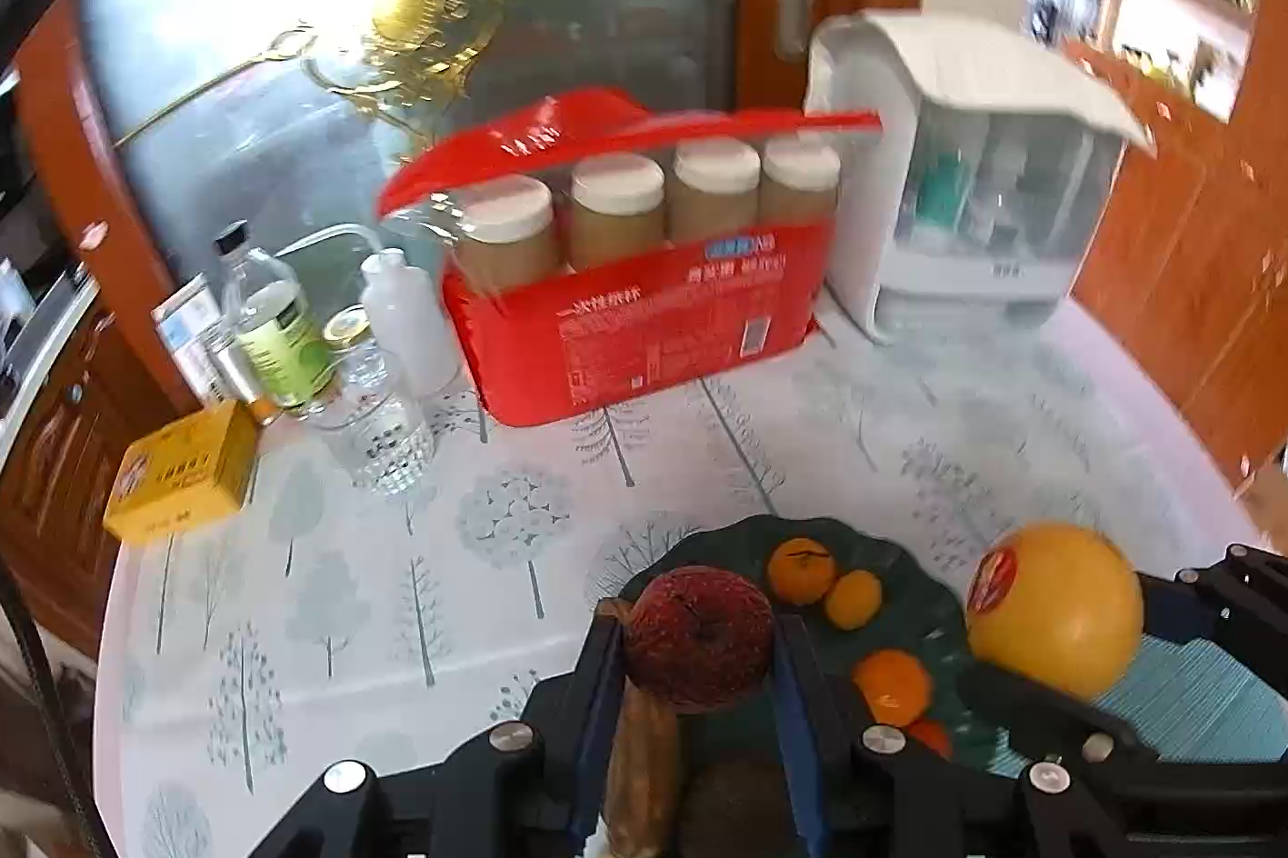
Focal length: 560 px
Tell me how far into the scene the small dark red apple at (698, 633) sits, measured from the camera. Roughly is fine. 11 centimeters, roughly.
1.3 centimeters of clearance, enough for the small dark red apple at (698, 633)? no
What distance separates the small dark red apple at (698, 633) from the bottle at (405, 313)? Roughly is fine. 39 centimeters or so.
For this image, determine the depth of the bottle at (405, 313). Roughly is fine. I'd estimate 39 centimeters.
